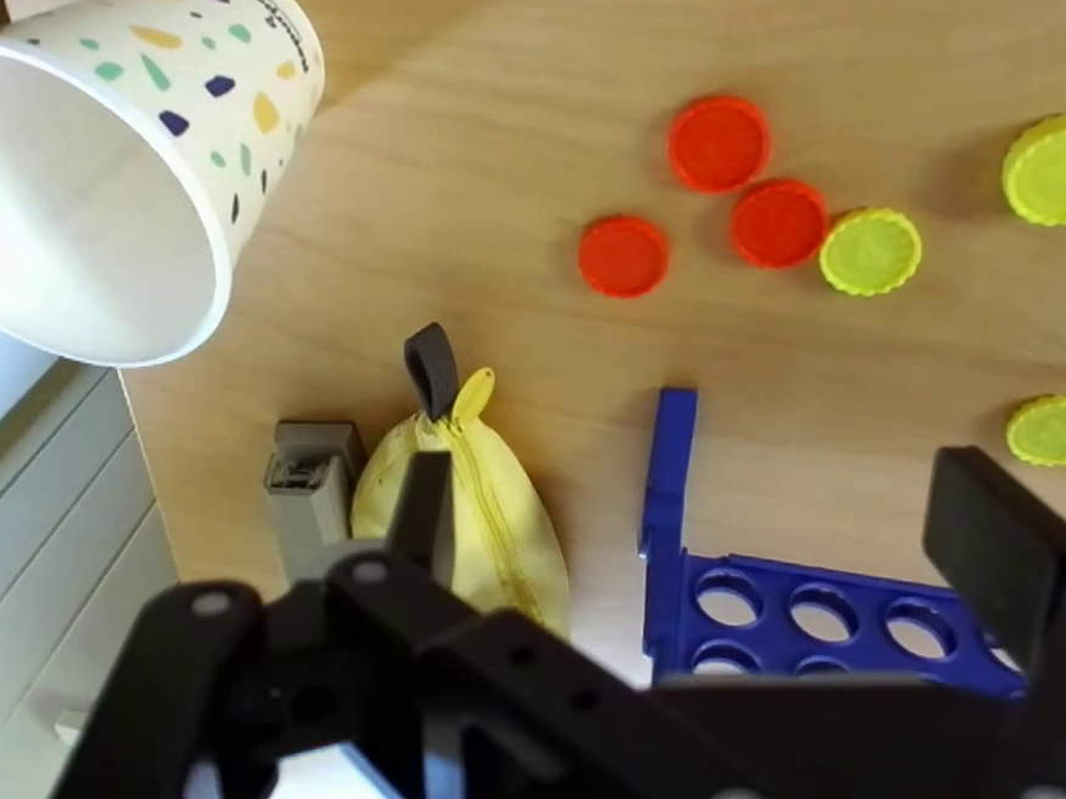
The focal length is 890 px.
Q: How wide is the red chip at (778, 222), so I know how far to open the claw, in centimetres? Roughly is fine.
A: 3 centimetres
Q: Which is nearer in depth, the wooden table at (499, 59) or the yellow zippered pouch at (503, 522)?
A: the wooden table
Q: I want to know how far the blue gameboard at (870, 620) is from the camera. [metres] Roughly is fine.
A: 0.33 metres
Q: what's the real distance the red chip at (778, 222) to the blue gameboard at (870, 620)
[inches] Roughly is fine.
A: 6 inches
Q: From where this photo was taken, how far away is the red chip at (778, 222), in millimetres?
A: 298 millimetres
